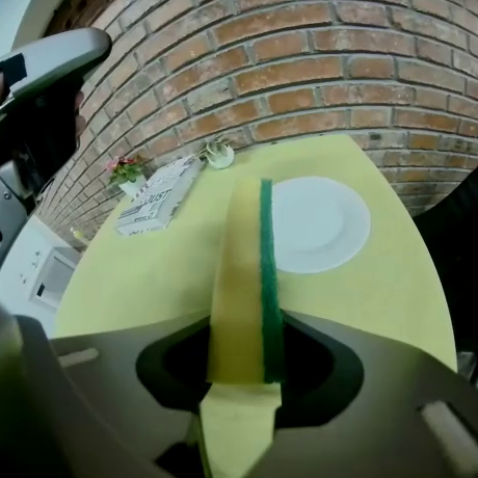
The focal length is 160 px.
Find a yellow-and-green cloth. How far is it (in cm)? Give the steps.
Location: (244, 274)
Endpoints: (215, 281), (276, 281)
Apparent size = 276 - 215 = 61 px
True size ≈ 4.2 cm
Depth = focal length · true size / apparent size = 160 · 4.2 / 61 = 11.0 cm
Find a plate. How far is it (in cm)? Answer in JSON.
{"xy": [321, 223], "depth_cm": 18.0}
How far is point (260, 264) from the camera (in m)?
0.107
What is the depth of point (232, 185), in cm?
29.9
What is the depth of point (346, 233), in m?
0.158
